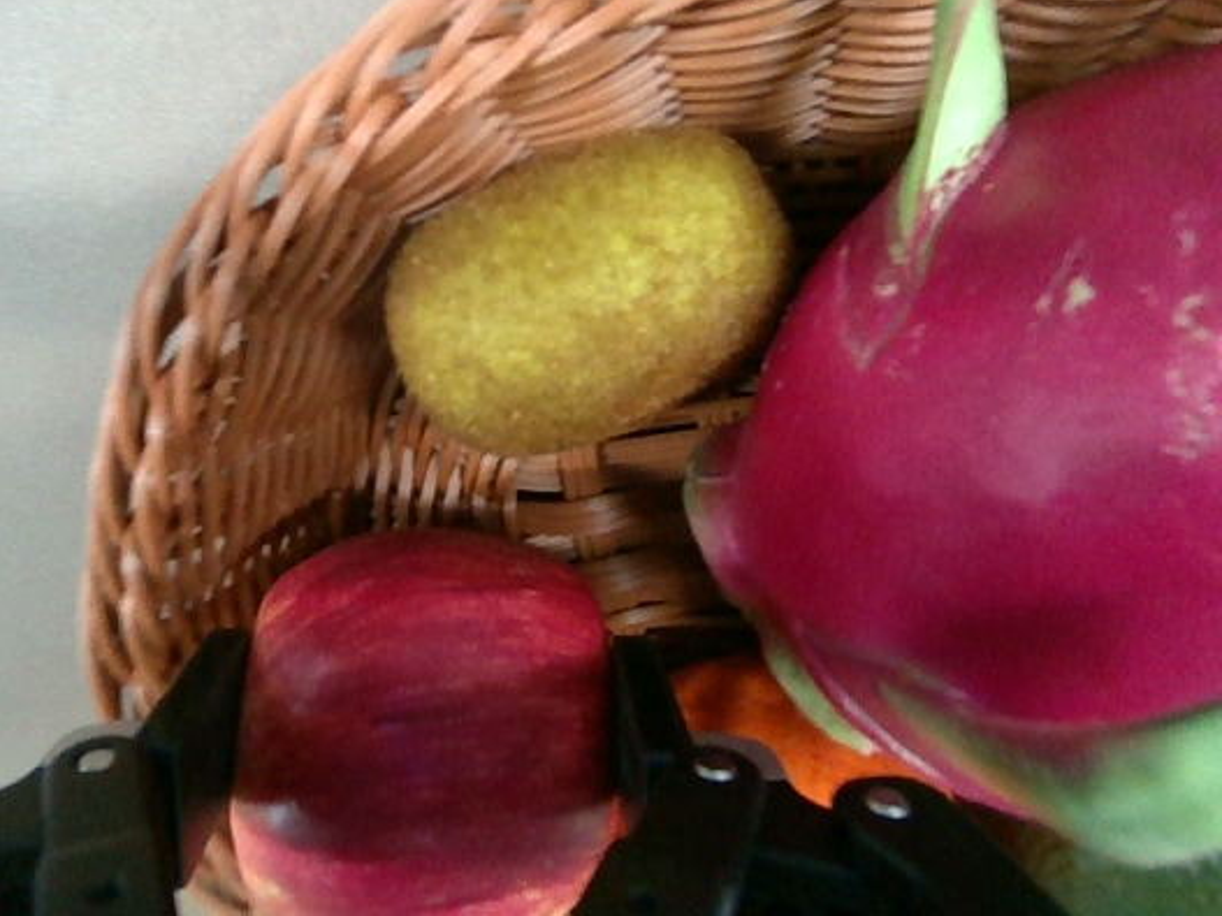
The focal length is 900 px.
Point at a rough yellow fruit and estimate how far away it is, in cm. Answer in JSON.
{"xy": [583, 288], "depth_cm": 13.5}
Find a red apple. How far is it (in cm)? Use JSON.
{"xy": [427, 673], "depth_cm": 13.5}
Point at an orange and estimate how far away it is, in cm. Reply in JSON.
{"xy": [757, 713], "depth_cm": 16.9}
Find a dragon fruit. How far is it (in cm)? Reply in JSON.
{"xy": [1014, 499], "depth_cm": 9.7}
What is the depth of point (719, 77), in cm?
14.1
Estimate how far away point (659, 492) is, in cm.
19.6
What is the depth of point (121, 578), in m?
0.154
